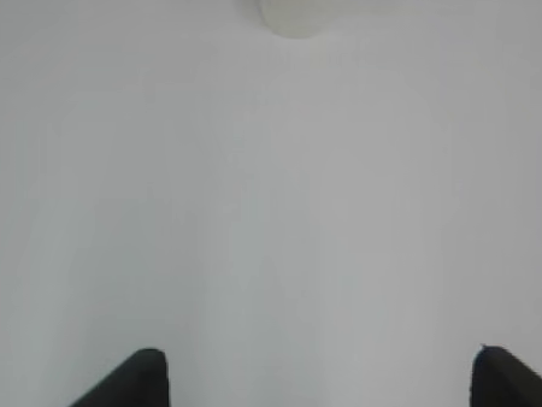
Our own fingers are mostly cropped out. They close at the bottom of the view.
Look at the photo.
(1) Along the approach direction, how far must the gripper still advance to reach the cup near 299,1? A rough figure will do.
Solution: 35cm.
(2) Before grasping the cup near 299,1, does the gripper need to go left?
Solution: Yes.
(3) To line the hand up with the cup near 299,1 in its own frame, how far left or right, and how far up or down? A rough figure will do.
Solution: Left 1cm; up 8cm.
